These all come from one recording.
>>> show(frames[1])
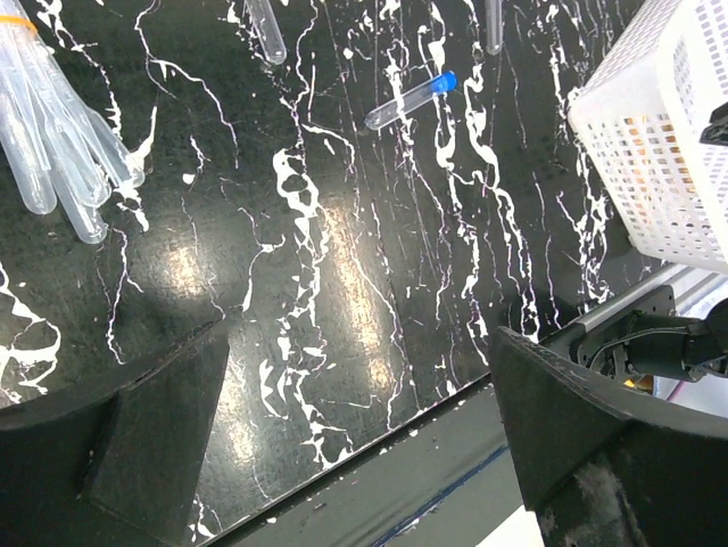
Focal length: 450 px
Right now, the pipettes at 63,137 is 16 centimetres from the gripper tips.
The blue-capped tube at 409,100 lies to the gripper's right.
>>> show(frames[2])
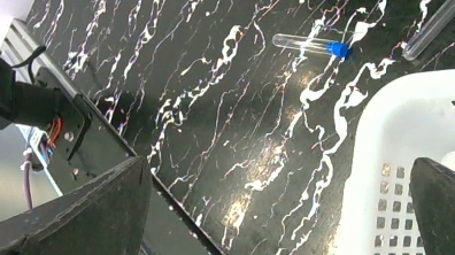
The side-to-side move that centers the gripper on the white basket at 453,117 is 10 centimetres to the right.
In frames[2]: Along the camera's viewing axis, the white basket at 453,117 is 26 centimetres out.
